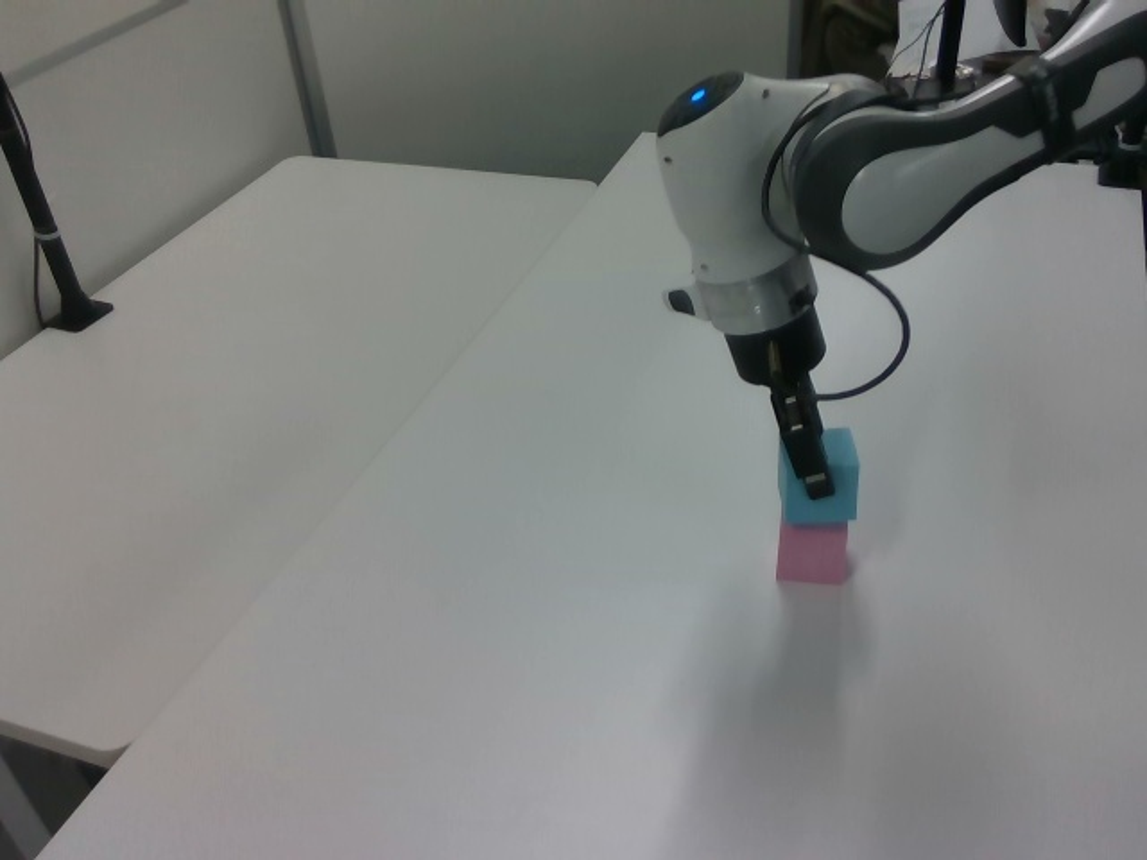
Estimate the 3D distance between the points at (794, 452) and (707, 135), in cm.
26.4
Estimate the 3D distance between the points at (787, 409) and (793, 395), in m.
0.012
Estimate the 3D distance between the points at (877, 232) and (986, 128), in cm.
9.1
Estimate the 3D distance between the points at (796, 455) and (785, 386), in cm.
5.7
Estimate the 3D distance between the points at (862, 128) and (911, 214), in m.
0.063
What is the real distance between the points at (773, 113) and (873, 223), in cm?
12.8
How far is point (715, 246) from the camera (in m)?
0.805
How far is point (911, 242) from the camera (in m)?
0.713
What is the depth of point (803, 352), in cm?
85.6
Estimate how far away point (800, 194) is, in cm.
72.1
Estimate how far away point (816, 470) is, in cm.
88.9
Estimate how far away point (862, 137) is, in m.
0.690
